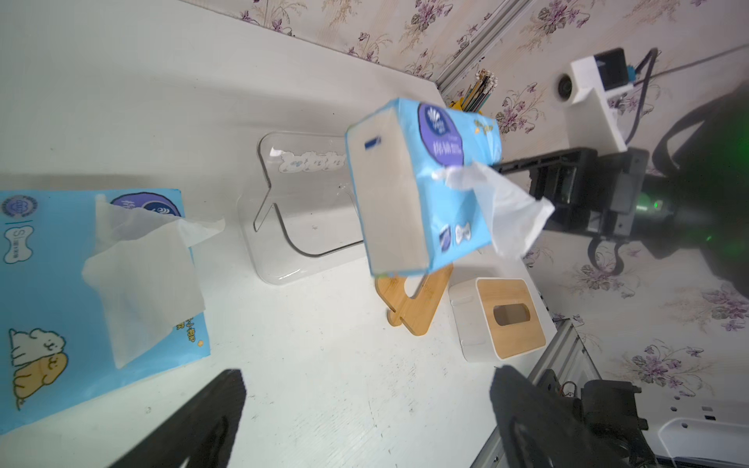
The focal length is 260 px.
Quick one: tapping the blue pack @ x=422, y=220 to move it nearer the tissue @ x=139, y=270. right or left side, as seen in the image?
right
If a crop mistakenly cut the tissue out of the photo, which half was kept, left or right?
right
